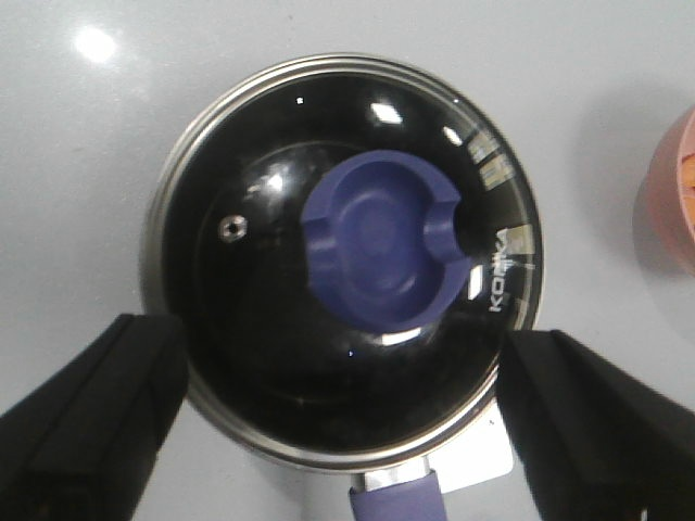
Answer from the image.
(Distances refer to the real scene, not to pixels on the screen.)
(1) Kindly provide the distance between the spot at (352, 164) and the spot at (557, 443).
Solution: 119 millimetres
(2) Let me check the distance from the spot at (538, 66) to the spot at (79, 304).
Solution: 321 millimetres
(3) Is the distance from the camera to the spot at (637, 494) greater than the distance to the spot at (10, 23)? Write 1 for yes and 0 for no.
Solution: 0
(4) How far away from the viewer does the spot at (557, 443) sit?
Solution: 82 millimetres
